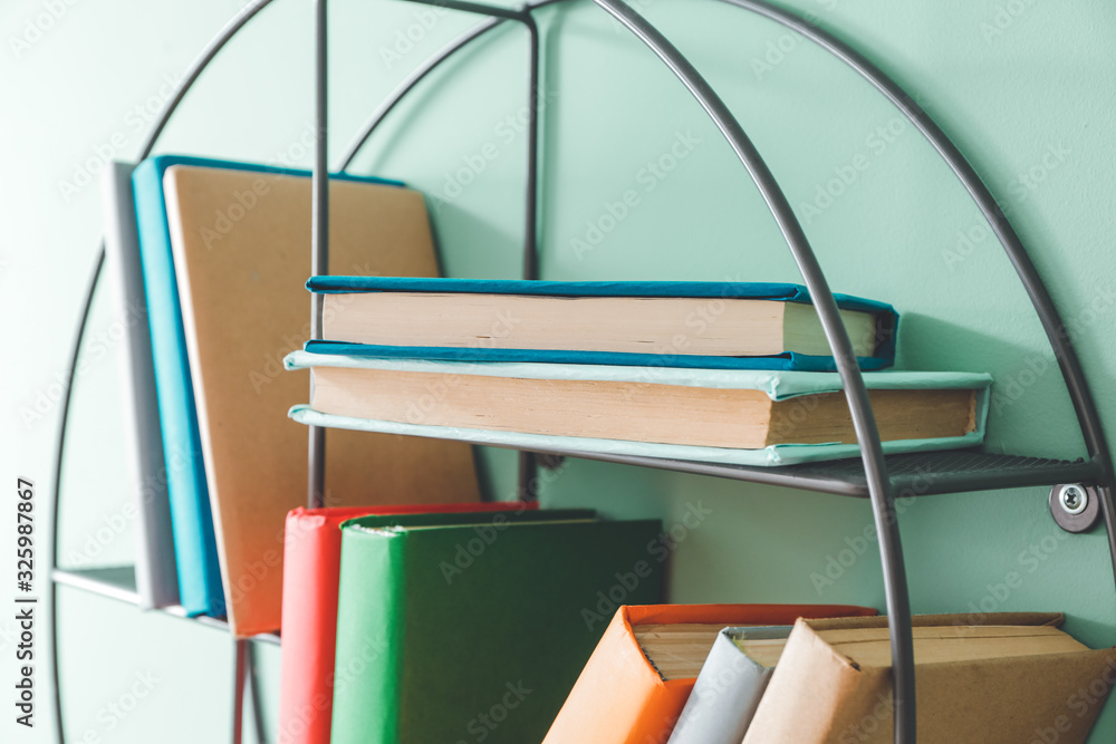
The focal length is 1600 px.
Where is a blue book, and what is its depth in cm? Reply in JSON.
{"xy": [596, 321], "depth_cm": 56.0}
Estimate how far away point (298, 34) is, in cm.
89.5
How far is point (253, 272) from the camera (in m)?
0.720
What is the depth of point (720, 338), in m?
0.534
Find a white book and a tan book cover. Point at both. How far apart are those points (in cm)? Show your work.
White book: pixel (138, 394), depth ≈ 71.2 cm
Tan book cover: pixel (250, 353), depth ≈ 70.7 cm
Difference across the image ≈ 5.4 cm
Depth difference = 71.2 - 70.7 = 0.5 cm
Distance = √(difference across the image² + depth difference²) = √(5.4² + 0.5²) = 5.4 cm
